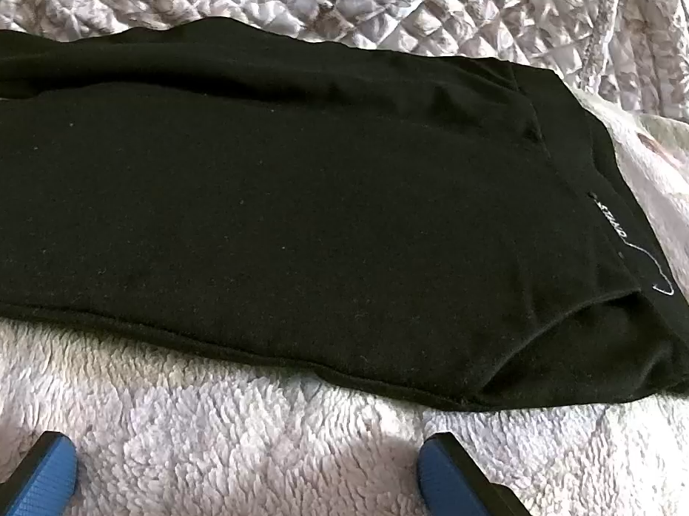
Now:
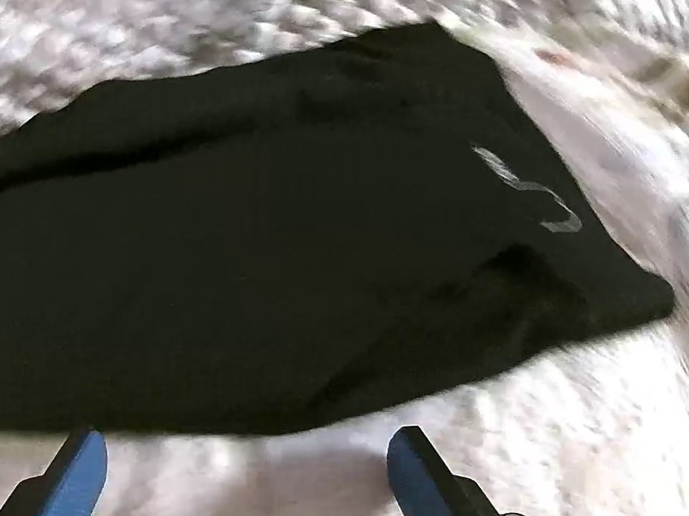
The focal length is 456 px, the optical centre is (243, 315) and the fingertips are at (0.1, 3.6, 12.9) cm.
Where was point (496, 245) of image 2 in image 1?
[619, 286]
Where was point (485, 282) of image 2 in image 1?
[611, 317]
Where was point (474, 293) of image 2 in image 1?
[602, 324]
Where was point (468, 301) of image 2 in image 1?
[601, 327]
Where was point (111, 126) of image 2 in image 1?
[231, 55]
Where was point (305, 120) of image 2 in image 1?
[436, 116]
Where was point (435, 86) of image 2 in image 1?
[554, 129]
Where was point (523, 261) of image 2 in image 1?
[638, 309]
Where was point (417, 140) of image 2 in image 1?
[543, 171]
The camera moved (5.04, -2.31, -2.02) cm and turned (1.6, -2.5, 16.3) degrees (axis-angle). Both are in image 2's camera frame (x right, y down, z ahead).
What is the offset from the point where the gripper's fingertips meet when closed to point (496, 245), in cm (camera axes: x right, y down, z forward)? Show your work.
Same point in image 1: (619, 286)
Lens distortion: too large to triangulate
Depth by eye ≈ 14.6 cm
Right of the camera ≈ 9.2 cm
Down from the camera ≈ -2.5 cm
From the fingertips = (right, down, depth) - fingertips = (9.2, -2.5, 14.6) - (0.1, 3.6, 12.9) = (9.1, -6.1, 1.7) cm
Is that point where the fingertips would close? no
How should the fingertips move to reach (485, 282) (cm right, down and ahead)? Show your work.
Same point in image 1: (611, 317)
Lens distortion: too large to triangulate
Depth by eye ≈ 13.7 cm
Right of the camera ≈ 8.1 cm
Down from the camera ≈ -1.1 cm
From the fingertips = (right, down, depth) - fingertips = (8.1, -1.1, 13.7) - (0.1, 3.6, 12.9) = (8.0, -4.7, 0.8) cm
Is that point where the fingertips would close? no
